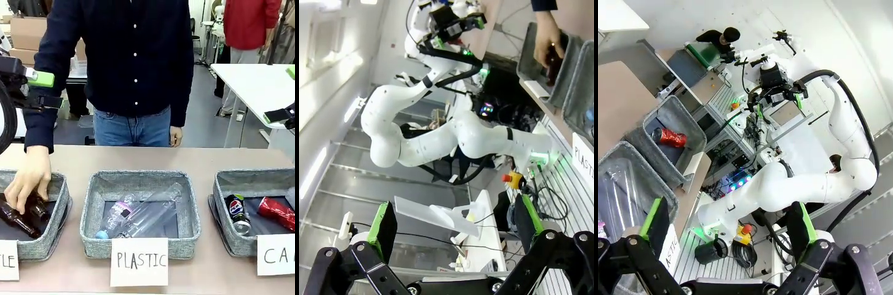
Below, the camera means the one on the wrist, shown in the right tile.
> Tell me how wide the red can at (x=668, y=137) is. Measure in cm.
Somewhere near 5.5 centimetres.
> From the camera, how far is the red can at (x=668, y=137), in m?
That's 0.751 metres.
